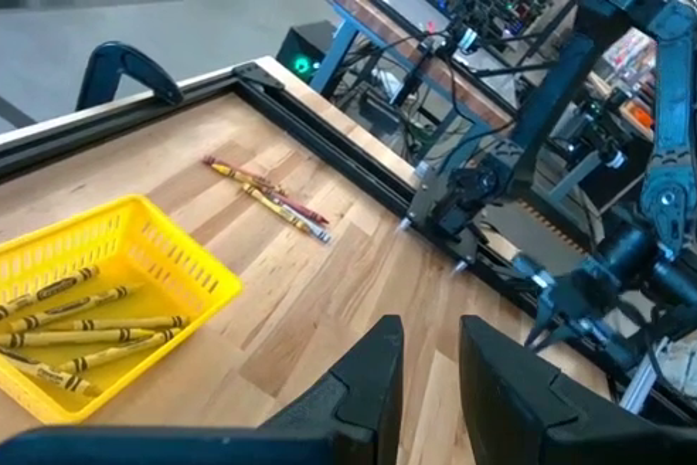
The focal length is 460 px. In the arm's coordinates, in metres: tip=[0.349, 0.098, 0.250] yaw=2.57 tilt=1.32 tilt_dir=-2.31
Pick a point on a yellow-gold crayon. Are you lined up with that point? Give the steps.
Yellow-gold crayon: at (92, 360)
Where the gripper would land if lowered straight down: below the image
Offset right in the image ≈ -0.094 m
Offset up in the image ≈ 0.124 m
Image right, in the arm's axes = (cos(yaw), sin(yaw)) = (cos(2.57), sin(2.57)) = (-0.841, 0.541)
Image up, in the arm's axes = (-sin(yaw), cos(yaw)) = (-0.541, -0.841)
Move = offset right · image right + offset up · image up = -0.094 · (-0.841, 0.541) + 0.124 · (-0.541, -0.841) = (0.012, -0.155) m
Target = tip + move = (0.349, 0.098) + (0.012, -0.155) = (0.361, -0.057) m
Distance to move = √(0.012² + (-0.155)²) = 0.155 m
Lined up (within 0.02 m)? 0.155 ≥ 0.02, so no
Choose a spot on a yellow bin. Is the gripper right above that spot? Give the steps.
Yellow bin: at (123, 238)
Where the gripper would land if lowered straight down: below the image
Offset right in the image ≈ -0.123 m
Offset up in the image ≈ 0.223 m
Image right, in the arm's axes = (cos(yaw), sin(yaw)) = (cos(2.57), sin(2.57)) = (-0.841, 0.541)
Image up, in the arm's axes = (-sin(yaw), cos(yaw)) = (-0.541, -0.841)
Move = offset right · image right + offset up · image up = -0.123 · (-0.841, 0.541) + 0.223 · (-0.541, -0.841) = (-0.017, -0.254) m
Target = tip + move = (0.349, 0.098) + (-0.017, -0.254) = (0.332, -0.156) m
Distance to move = √((-0.017)² + (-0.254)²) = 0.255 m
Lined up (within 0.02 m)? 0.255 ≥ 0.02, so no
